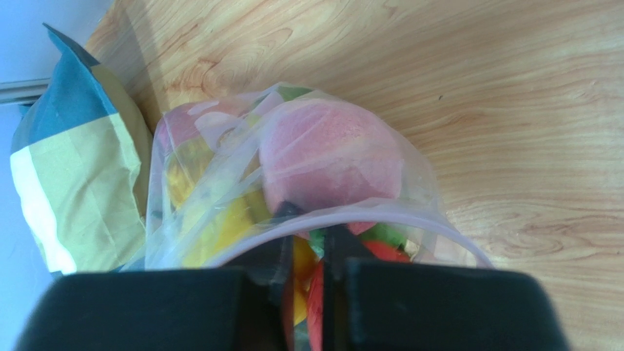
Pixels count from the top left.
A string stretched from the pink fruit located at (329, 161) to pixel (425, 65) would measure 11.7 centimetres.
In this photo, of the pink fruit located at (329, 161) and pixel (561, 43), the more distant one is pixel (561, 43).
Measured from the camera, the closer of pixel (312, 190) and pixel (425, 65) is pixel (312, 190).
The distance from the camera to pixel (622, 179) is 16.4 centimetres.
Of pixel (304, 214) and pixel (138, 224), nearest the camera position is pixel (304, 214).
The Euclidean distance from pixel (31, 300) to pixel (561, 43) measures 83.9 centimetres.
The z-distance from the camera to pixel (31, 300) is 58.9 centimetres.
